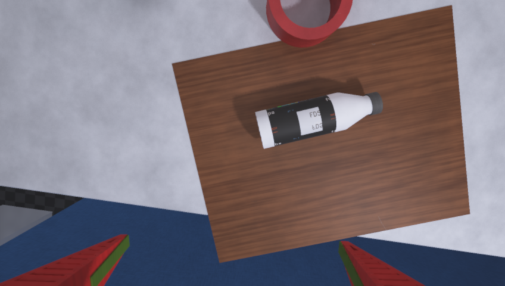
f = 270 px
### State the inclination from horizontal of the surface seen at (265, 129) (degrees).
5 deg

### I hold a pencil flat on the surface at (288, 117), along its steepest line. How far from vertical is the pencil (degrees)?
65 deg

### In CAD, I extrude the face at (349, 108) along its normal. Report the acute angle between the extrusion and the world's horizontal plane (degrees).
68 deg

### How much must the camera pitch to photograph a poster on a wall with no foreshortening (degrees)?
82 deg

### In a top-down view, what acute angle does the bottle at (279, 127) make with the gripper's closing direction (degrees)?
14 deg

